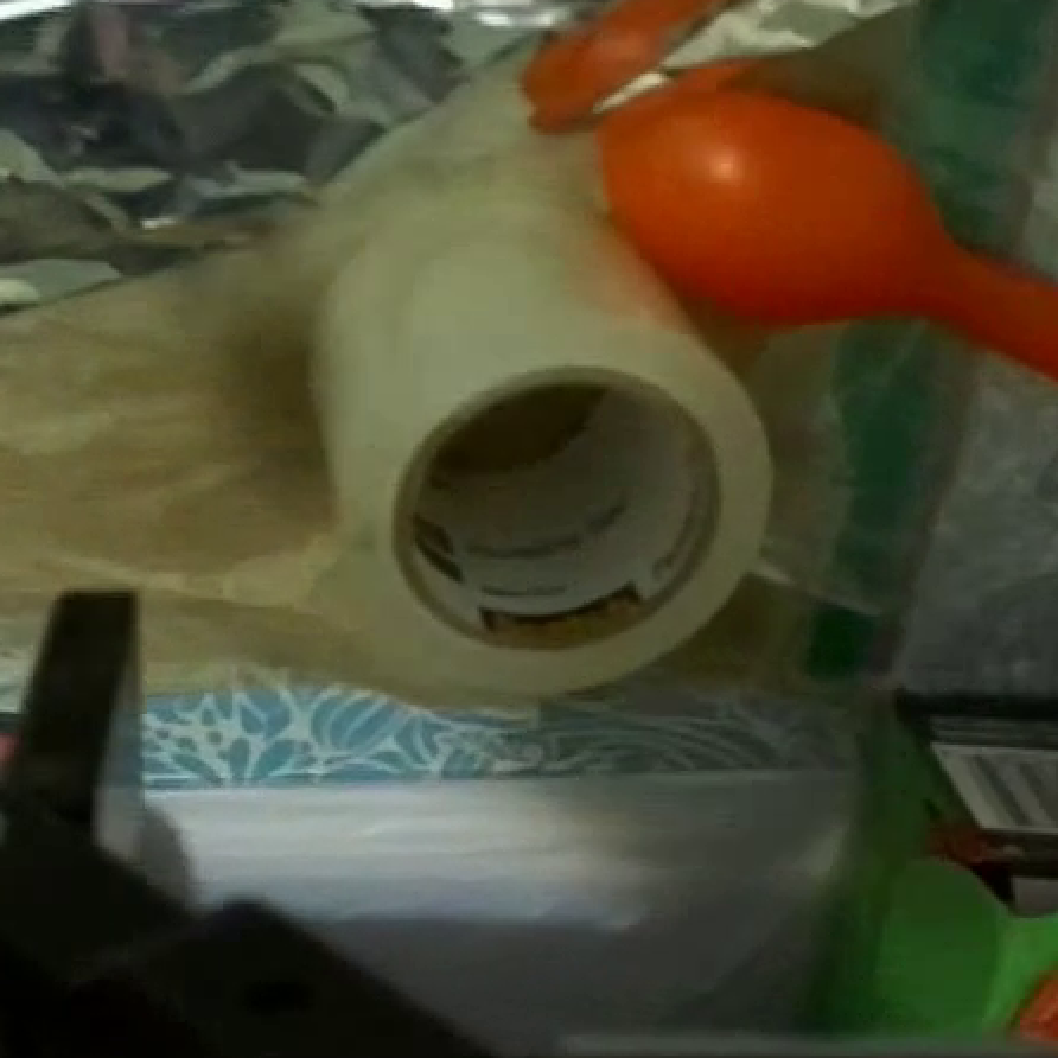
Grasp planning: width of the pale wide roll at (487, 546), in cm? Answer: 5.6cm.
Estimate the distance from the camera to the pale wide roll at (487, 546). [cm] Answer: 25.7cm.
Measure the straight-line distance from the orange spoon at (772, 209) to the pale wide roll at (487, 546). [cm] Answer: 6.4cm.
